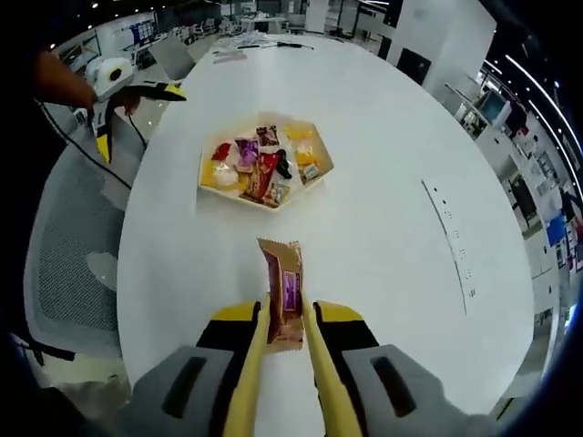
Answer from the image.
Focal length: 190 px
So how far away from us is the spot at x=171, y=126 in this picture?
(A) 206 millimeters (B) 353 millimeters
Answer:
B
the depth at the spot at x=314, y=68?
(A) 559 millimeters (B) 257 millimeters (C) 118 millimeters
Answer:
A
The spot at x=171, y=126 from the spot at x=207, y=264, distance?
(A) 350 millimeters (B) 589 millimeters
Answer:
A
Need depth of the spot at x=207, y=264 from the camera.
(A) 104 millimeters (B) 48 millimeters (C) 227 millimeters (D) 493 millimeters
Answer:
C
What distance separates the spot at x=379, y=282 from the camera?
(A) 231 millimeters (B) 415 millimeters
Answer:
A
Depth of the spot at x=444, y=235 from the viewer?
(A) 443 millimeters (B) 103 millimeters (C) 273 millimeters (D) 168 millimeters
Answer:
C
What depth does the camera see the spot at x=350, y=242 at?
(A) 255 millimeters (B) 144 millimeters
Answer:
A
